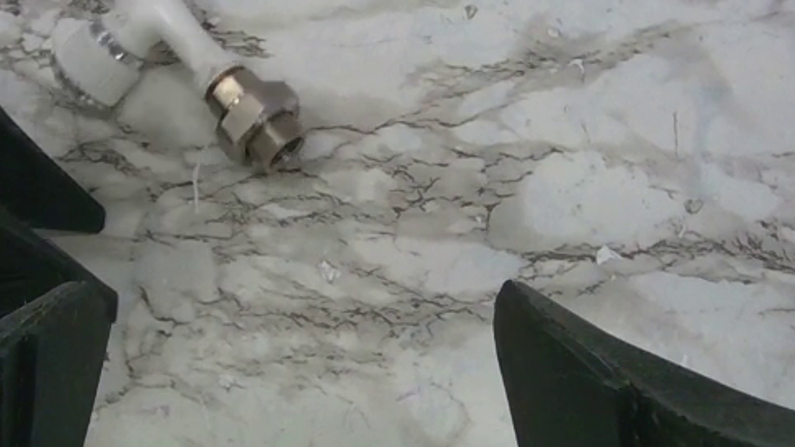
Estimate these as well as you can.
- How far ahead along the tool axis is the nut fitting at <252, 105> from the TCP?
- Close to 6.2 inches.
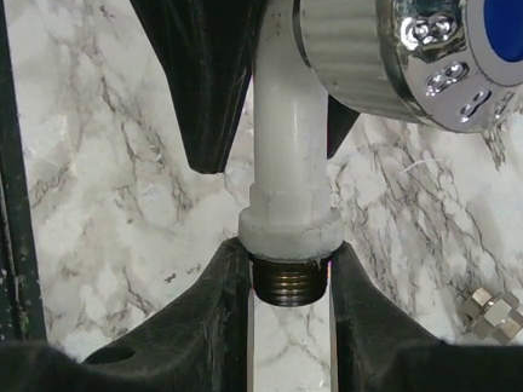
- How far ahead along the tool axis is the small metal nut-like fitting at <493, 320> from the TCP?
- Close to 3.6 inches.
